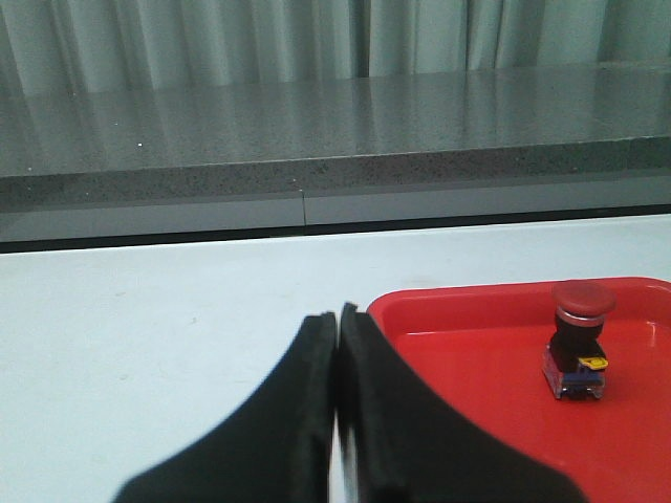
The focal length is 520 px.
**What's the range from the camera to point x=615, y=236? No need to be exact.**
58 cm

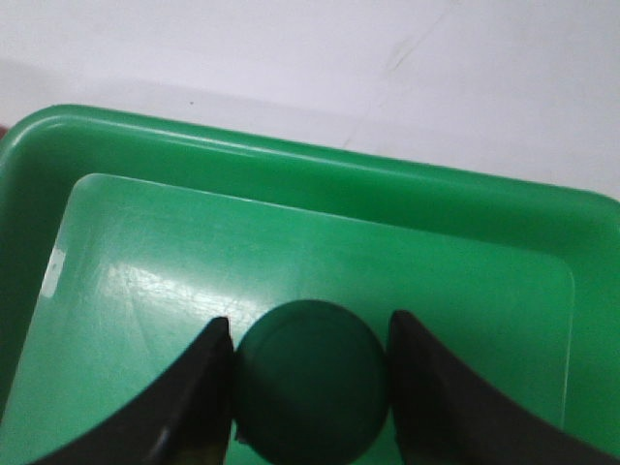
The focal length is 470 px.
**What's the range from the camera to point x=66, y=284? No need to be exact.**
19 cm

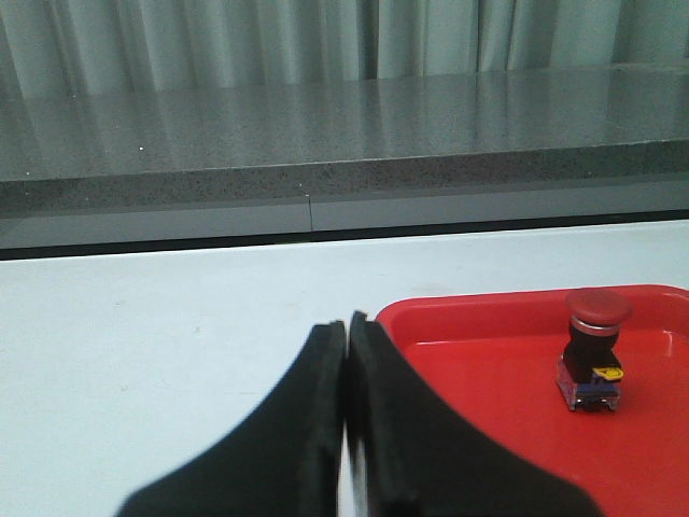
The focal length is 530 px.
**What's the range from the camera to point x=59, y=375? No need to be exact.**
42 cm

